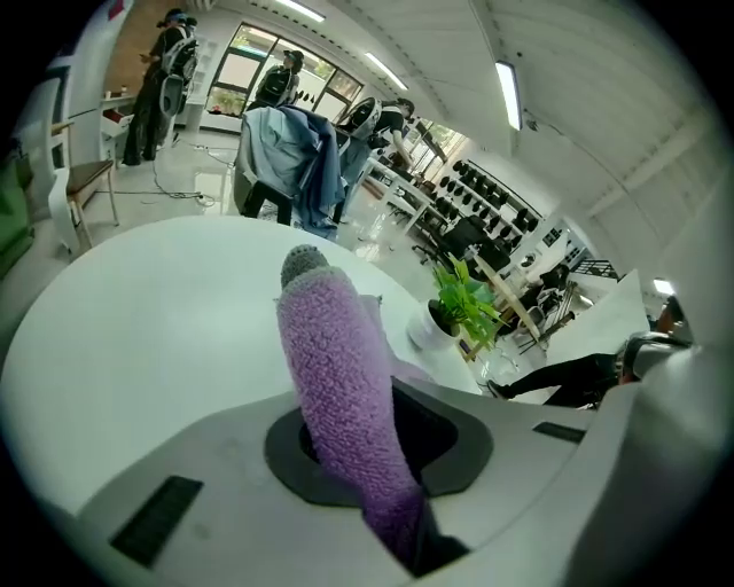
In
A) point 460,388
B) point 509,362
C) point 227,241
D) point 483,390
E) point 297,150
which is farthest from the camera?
point 509,362

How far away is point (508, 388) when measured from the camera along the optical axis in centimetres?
136.7

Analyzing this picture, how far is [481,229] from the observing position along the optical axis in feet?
7.85

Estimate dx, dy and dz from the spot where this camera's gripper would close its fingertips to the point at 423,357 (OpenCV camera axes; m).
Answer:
(0.057, 0.025, 0.088)

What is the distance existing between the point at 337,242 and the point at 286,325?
1.65 m

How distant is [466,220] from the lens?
2.50 m

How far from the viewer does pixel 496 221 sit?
2601mm

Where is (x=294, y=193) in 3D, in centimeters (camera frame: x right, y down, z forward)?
(-30.4, -40.2, 60.9)

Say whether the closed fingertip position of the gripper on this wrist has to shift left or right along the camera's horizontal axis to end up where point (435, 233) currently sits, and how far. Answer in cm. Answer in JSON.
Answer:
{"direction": "right", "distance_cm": 95.6}

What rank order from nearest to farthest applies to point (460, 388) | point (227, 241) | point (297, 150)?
point (227, 241), point (460, 388), point (297, 150)

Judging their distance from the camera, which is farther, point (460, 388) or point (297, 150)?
point (297, 150)

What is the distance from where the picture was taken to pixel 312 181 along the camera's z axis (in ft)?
1.92

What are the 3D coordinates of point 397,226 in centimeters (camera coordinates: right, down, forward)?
(51.5, -124.9, 310.7)

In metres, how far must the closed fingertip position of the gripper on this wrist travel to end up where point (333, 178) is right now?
0.71

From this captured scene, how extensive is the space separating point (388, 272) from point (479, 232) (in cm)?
184.3

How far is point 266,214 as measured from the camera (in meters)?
0.56

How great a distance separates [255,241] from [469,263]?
316.5cm

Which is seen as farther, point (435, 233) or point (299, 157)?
point (435, 233)

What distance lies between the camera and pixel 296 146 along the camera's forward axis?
0.49 m

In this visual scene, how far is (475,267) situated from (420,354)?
289.5 cm

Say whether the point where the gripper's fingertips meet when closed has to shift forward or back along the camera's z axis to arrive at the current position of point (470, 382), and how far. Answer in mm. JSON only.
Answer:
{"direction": "forward", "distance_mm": 101}

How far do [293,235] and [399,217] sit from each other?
3885mm

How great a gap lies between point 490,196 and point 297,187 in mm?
3477

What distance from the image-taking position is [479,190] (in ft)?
8.77

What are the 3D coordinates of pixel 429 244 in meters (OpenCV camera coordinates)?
(1.216, -0.986, 3.369)

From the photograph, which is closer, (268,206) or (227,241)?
(227,241)

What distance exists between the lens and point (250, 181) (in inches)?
13.01
